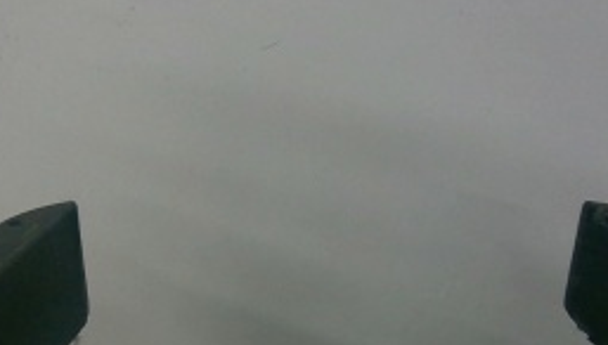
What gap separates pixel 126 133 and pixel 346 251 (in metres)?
0.07

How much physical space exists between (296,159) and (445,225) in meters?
0.04

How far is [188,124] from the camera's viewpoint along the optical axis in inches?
6.03

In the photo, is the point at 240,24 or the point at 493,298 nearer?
the point at 493,298

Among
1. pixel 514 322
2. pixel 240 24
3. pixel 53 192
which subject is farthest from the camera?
pixel 240 24

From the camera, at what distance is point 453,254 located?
0.434ft

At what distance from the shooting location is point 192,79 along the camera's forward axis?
0.16 metres

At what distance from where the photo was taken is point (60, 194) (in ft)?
0.47

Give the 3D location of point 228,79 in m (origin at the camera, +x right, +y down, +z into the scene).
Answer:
(-0.024, -0.029, 0.160)

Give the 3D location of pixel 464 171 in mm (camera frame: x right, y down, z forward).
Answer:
(43, 0, 142)

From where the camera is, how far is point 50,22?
17.5 centimetres

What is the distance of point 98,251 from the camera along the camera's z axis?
5.37 inches

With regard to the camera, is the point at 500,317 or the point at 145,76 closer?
the point at 500,317

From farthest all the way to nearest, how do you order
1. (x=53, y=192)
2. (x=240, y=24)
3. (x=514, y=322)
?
(x=240, y=24)
(x=53, y=192)
(x=514, y=322)

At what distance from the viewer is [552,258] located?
13.1 cm

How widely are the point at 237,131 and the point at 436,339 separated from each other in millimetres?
78

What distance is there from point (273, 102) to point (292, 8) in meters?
0.04

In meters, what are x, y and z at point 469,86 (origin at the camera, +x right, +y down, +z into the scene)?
(0.048, -0.025, 0.154)

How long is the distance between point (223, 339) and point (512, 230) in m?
0.08

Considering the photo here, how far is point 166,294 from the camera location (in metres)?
0.13

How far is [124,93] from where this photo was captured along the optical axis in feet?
0.52

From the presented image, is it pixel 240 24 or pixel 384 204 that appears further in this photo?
pixel 240 24
